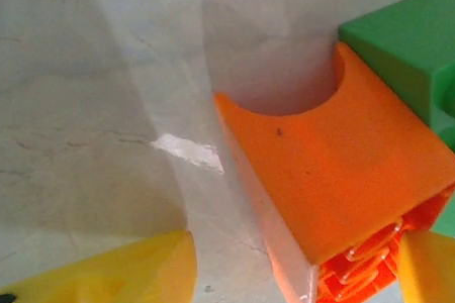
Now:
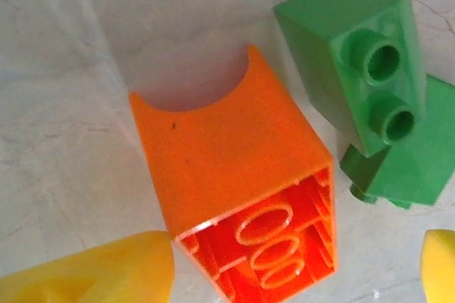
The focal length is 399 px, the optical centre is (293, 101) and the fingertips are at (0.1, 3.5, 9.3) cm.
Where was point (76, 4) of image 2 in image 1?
out of view
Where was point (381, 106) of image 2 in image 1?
out of view
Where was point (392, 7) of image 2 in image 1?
out of view
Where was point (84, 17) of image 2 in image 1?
[146, 8]
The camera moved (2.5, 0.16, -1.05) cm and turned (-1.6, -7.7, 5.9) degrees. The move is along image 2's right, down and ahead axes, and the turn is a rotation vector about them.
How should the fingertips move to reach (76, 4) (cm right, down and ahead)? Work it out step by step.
Same point in image 1: out of view, so can't triangulate
Depth ≈ 8.0 cm
Right of the camera = (x - centre x) × depth / focal length = (76 - 293) × 8.0 / 399 = -4.4 cm
Down from the camera = (y - centre y) × depth / focal length = (4 - 101) × 8.0 / 399 = -1.9 cm
Offset = (right, down, depth) - fingertips = (-4.4, -1.9, 8.0) - (0.1, 3.5, 9.3) = (-4.5, -5.4, -1.3) cm
Would closing now pinch that exact spot? no
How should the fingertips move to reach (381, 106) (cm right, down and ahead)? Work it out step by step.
Same point in image 1: out of view, so can't triangulate
Depth ≈ 8.1 cm
Right of the camera = (x - centre x) × depth / focal length = (381 - 293) × 8.1 / 399 = 1.8 cm
Down from the camera = (y - centre y) × depth / focal length = (106 - 101) × 8.1 / 399 = 0.1 cm
Offset = (right, down, depth) - fingertips = (1.8, 0.1, 8.1) - (0.1, 3.5, 9.3) = (1.7, -3.4, -1.2) cm
Would closing now pinch that exact spot? no
